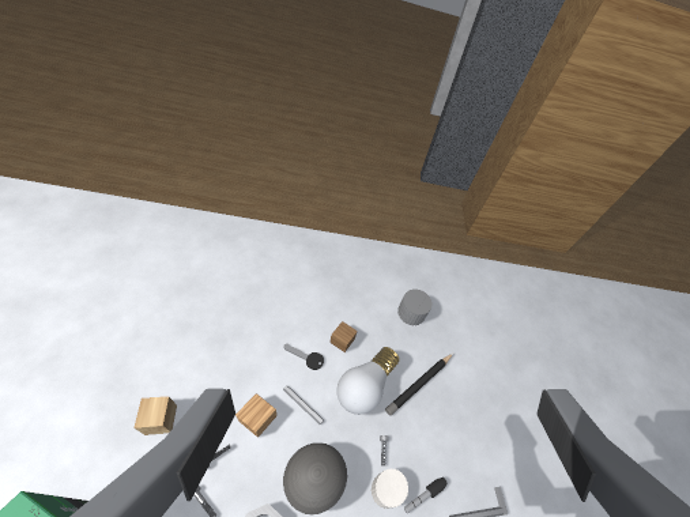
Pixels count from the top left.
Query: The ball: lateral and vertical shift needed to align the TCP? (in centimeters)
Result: You'd go 5.9 cm to the left and 19.0 cm down.
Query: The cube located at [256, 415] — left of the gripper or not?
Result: yes
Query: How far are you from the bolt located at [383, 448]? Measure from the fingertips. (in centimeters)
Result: About 28.7 cm.
